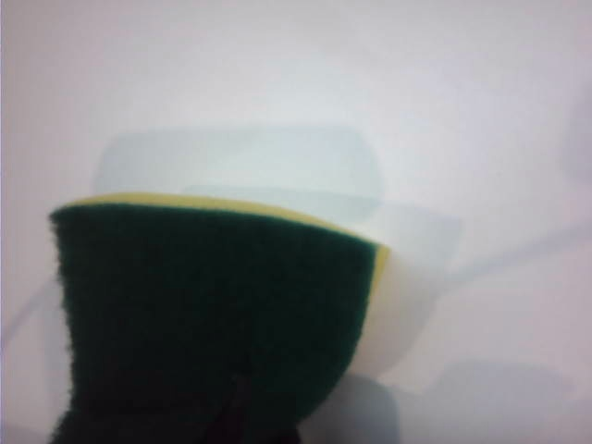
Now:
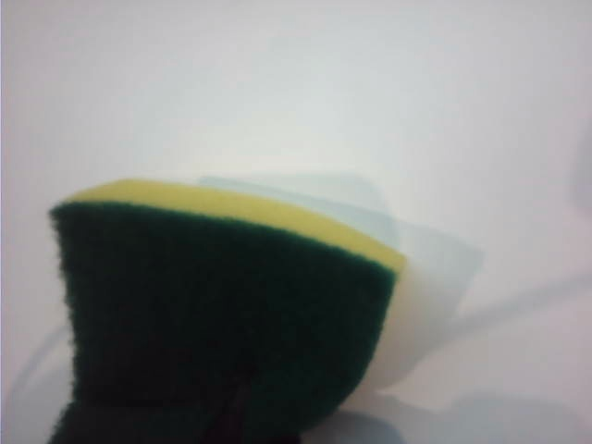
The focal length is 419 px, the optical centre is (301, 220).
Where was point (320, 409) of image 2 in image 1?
moved
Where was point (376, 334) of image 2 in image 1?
moved
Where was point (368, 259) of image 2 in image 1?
moved
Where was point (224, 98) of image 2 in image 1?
out of view
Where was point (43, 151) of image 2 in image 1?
out of view
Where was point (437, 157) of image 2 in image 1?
out of view
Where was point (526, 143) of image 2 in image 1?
out of view
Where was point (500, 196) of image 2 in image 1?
out of view
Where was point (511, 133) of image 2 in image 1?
out of view
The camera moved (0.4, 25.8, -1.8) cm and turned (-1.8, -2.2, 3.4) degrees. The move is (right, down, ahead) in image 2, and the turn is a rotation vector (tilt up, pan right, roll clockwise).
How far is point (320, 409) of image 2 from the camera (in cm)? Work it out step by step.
Match in image 1: it moved, so can't triangulate
Estimated depth: about 10.7 cm
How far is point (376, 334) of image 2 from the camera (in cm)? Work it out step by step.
Match in image 1: it moved, so can't triangulate
Estimated depth: about 10.4 cm
